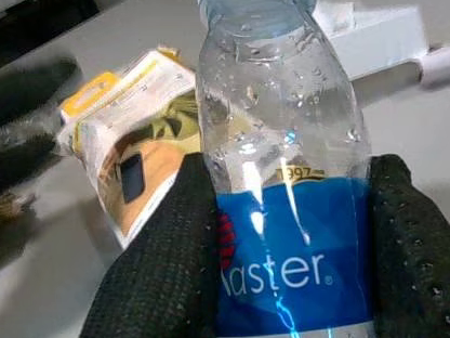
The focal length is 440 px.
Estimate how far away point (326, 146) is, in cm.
8.3
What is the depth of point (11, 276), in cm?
24.6
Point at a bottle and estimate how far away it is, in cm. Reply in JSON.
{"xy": [286, 207], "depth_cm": 7.5}
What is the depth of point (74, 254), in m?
0.244
